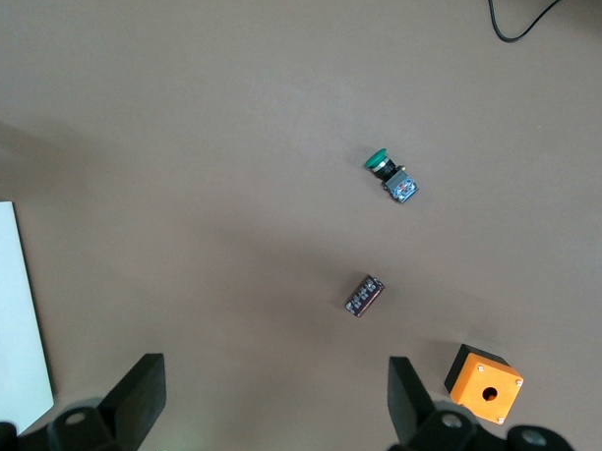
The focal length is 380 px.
Q: How much more distant from the viewpoint is the spot at pixel <57, 262> than the spot at pixel <111, 431>?
A: 51.2 centimeters.
Q: At which pixel can you see a button, and how far away, in centimeters?
A: <391, 174>, 55.5 centimeters
Q: How far is the spot at pixel <464, 39> from where the picture was taken?
A: 53.9 centimeters.
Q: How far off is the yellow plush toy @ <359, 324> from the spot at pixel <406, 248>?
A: I don't see any yellow plush toy in this image.
